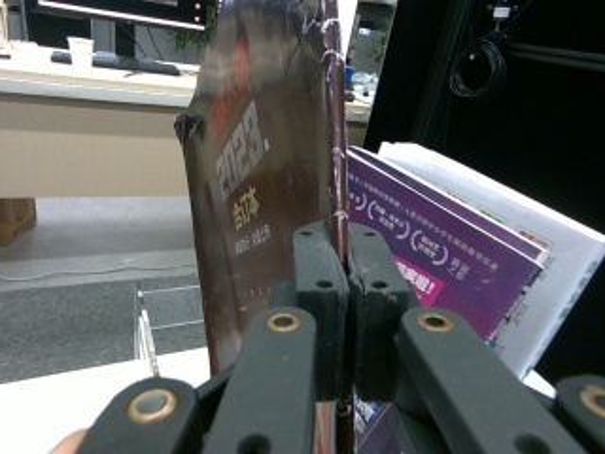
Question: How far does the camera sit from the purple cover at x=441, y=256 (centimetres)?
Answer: 25.9 centimeters

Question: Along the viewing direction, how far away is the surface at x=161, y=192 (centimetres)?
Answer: 154.6 centimeters

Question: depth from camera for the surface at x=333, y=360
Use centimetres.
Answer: 8.1 centimeters

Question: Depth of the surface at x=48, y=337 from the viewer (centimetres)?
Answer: 127.0 centimeters

